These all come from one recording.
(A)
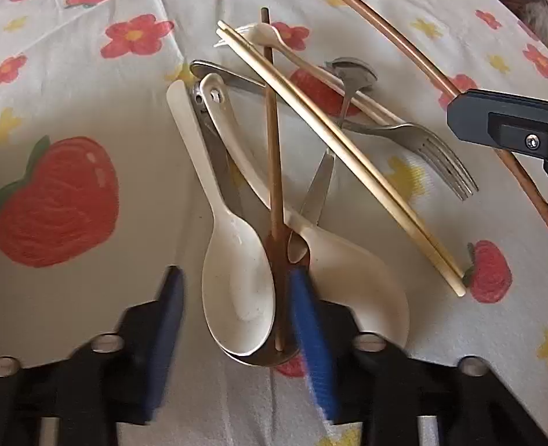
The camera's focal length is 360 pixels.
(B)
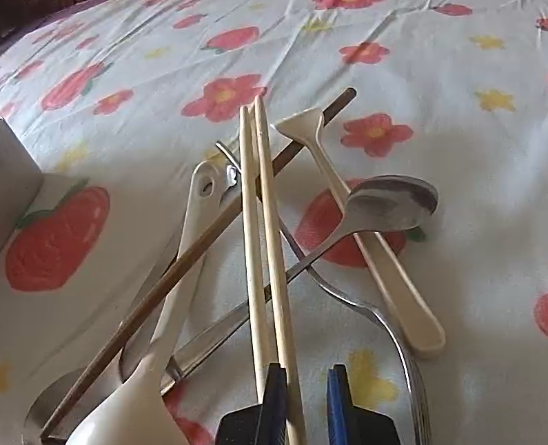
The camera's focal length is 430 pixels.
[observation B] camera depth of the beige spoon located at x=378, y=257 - 15.3 centimeters
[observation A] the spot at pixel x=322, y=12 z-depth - 24.9 centimeters
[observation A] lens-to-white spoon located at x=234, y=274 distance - 14.4 centimeters
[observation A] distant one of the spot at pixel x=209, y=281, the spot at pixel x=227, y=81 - the spot at pixel x=227, y=81
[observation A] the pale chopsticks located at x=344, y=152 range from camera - 16.9 centimeters
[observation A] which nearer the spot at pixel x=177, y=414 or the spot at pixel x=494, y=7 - the spot at pixel x=177, y=414
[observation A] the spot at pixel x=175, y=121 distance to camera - 18.8 centimeters
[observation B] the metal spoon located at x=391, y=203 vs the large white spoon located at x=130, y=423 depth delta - 4.7 centimeters
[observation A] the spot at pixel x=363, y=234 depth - 17.1 centimeters
